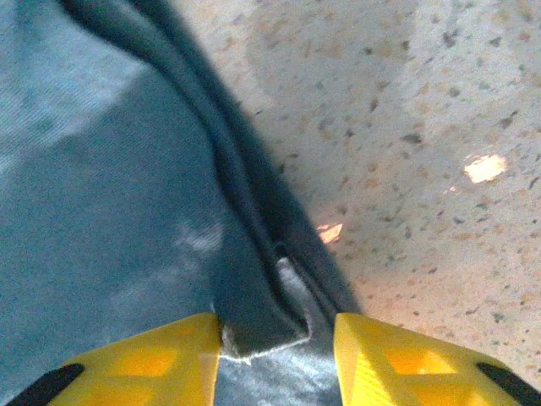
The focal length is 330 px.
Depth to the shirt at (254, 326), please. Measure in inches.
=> 3.8 in
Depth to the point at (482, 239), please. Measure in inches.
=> 3.6 in
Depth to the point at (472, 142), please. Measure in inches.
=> 3.2 in
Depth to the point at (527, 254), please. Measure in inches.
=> 3.6 in
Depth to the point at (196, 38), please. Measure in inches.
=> 3.2 in
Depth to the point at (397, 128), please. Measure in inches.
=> 3.2 in
